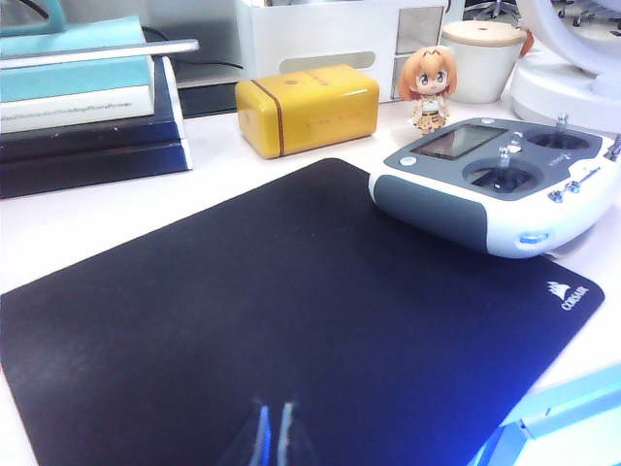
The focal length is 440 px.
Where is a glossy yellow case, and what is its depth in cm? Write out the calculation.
Position in the image: (306, 109)
Opposite edges: (238, 122), (378, 98)
Size in the image = sqrt((378 - 238)**2 + (122 - 98)**2) = 142 px
True size ~ 15.5 cm
Distance from the camera = focal length * true size / size in the image = 440 * 15.5 / 142 = 48.0 cm
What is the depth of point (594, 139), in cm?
35.9
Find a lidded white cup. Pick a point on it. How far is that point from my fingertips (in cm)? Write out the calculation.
Where the fingertips would meet: pixel (275, 410), depth ~ 9.5 cm
Lidded white cup: pixel (483, 59), depth ~ 53.4 cm
Forward = object depth - fingertip depth = 53.4 - 9.5 = 43.9 cm
Right of the fingertips ~ 20.8 cm
Down from the fingertips ~ -24.9 cm
Straight-line distance = sqrt(forward**2 + right**2 + down**2) = sqrt(43.9**2 + 20.8**2 + (-24.9)**2) = 54.6 cm
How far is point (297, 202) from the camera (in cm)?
38.6
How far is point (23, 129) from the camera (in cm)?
40.1
